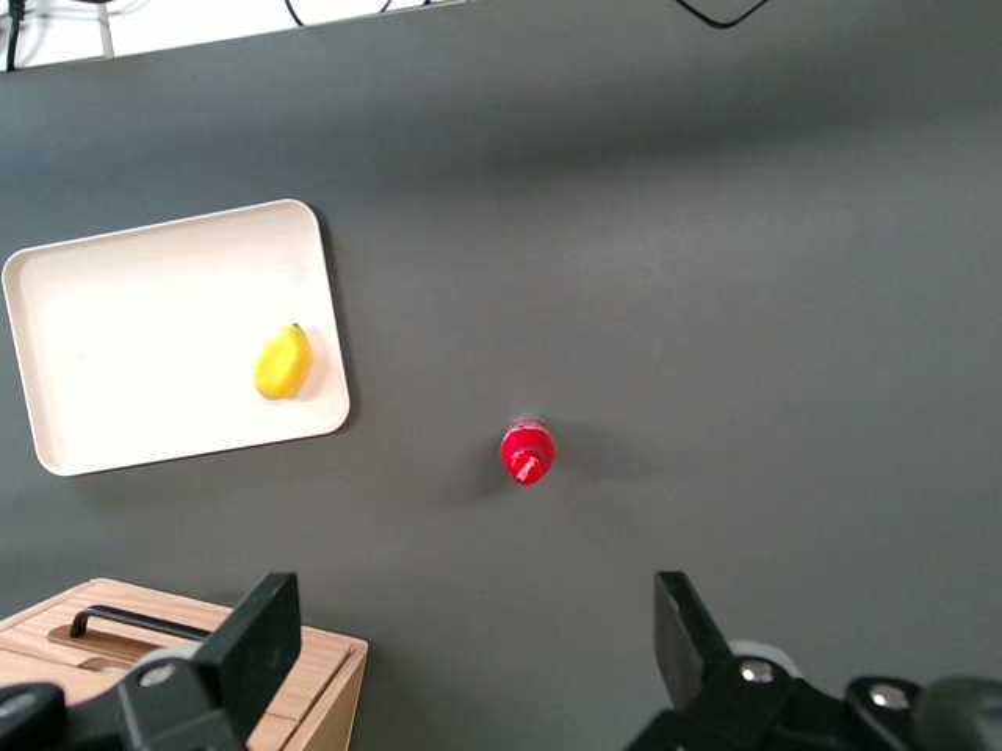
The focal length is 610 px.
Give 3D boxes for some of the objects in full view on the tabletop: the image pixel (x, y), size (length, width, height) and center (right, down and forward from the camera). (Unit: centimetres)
1. red bottle: [528, 449]; [5.2, 5.1, 10.8]; [2.8, 7.2, 62.1] cm

